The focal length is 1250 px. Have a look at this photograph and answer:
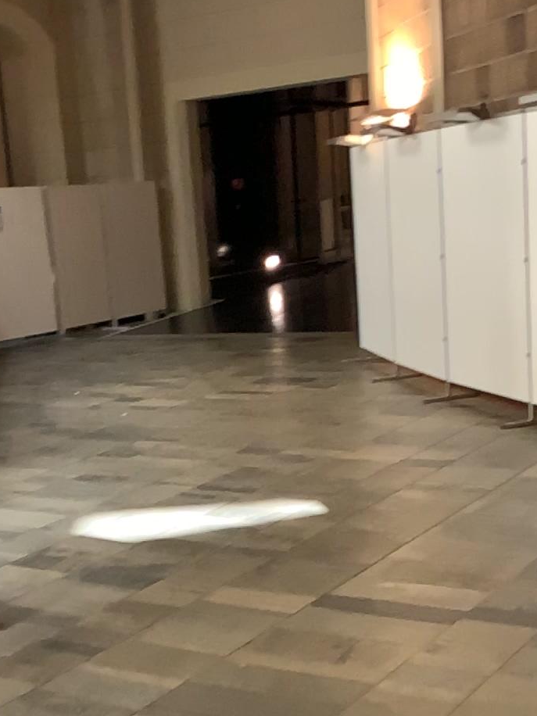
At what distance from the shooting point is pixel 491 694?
12.6 ft

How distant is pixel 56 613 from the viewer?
4.86m

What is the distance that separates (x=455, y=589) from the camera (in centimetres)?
484

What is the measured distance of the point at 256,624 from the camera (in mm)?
4611
